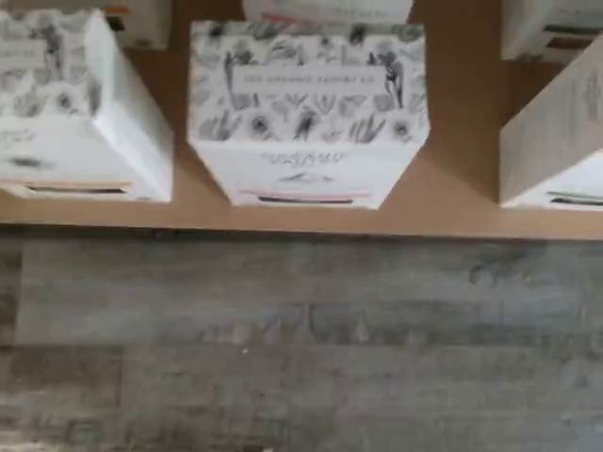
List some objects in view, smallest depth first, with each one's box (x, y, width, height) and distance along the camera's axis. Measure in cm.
white patterned box: [187, 23, 243, 186]; 28.5 cm
white patterned box: [0, 10, 173, 192]; 28.6 cm
white patterned box: [500, 39, 103, 172]; 35.9 cm
white patterned box: [502, 0, 101, 64]; 42.6 cm
white patterned box: [7, 0, 165, 50]; 44.7 cm

